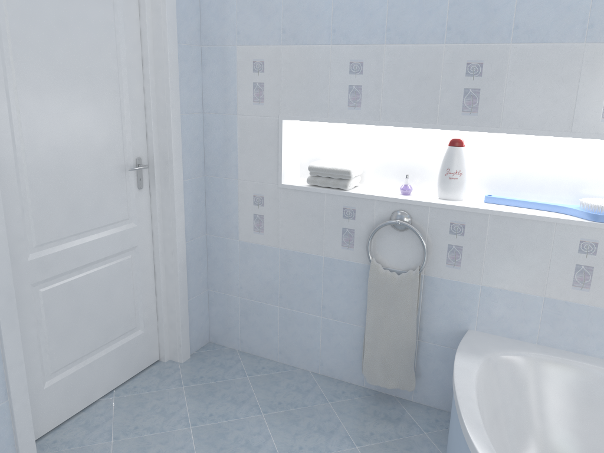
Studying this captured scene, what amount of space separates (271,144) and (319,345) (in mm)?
1075

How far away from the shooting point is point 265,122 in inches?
102

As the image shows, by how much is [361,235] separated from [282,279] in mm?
525

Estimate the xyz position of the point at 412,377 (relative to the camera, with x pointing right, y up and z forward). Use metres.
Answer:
(0.52, -0.72, 2.49)

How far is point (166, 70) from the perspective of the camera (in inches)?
96.8

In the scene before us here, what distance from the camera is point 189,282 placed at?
285cm

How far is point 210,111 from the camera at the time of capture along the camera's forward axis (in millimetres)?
2722

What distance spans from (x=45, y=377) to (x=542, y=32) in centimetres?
244

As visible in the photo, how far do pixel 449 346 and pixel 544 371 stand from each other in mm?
420

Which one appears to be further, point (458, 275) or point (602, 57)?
point (458, 275)

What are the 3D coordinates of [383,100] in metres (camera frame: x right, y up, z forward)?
(0.36, 0.55, 2.29)

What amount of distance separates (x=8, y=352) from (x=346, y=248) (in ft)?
4.86

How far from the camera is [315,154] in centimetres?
272

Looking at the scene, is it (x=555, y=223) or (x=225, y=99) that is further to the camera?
(x=225, y=99)

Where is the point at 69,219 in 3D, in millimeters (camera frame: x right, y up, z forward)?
(-992, 31, 2230)

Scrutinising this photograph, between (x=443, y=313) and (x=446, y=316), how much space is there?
2 centimetres

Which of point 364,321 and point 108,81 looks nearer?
point 108,81

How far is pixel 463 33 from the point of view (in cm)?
208

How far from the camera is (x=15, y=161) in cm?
197

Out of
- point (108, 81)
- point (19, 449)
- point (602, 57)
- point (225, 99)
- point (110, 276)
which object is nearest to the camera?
point (602, 57)

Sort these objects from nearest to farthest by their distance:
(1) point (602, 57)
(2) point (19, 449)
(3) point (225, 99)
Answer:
(1) point (602, 57) → (2) point (19, 449) → (3) point (225, 99)

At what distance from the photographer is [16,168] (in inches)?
78.1

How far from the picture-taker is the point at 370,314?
2.49 meters
